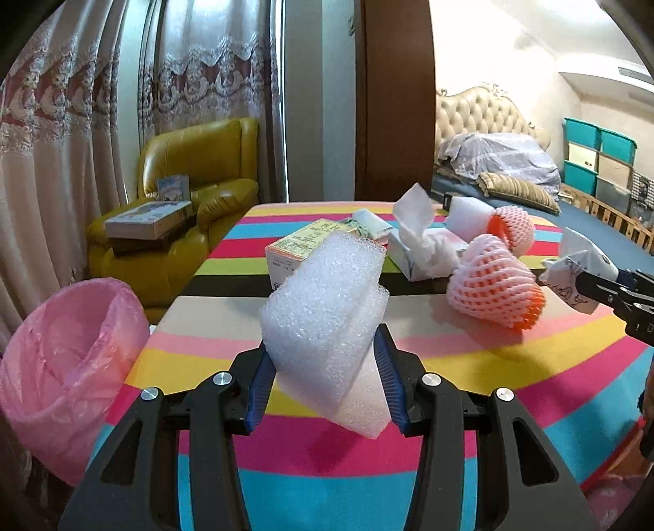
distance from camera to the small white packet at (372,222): 361 millimeters
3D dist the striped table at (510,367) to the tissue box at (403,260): 167 millimeters
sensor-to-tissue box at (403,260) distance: 280 millimeters
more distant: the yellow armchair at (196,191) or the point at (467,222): The yellow armchair at (196,191)
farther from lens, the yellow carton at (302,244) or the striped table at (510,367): The yellow carton
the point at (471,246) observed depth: 216 millimeters
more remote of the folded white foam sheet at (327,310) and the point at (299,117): The point at (299,117)
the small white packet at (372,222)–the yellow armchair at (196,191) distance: 1267 millimeters
